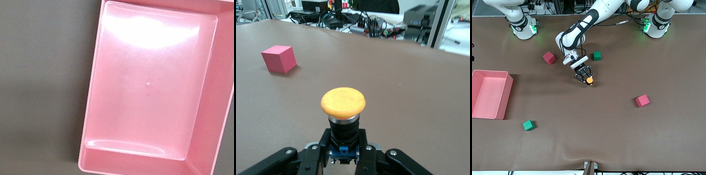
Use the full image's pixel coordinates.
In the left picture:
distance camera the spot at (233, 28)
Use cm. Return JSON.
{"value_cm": 55.8}
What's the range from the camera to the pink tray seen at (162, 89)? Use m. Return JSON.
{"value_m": 0.615}
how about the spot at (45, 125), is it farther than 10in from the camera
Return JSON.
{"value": true}
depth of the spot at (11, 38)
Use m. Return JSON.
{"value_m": 0.567}
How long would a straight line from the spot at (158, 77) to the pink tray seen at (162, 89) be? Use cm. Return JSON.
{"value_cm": 2.6}
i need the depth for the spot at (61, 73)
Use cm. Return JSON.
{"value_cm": 58.8}
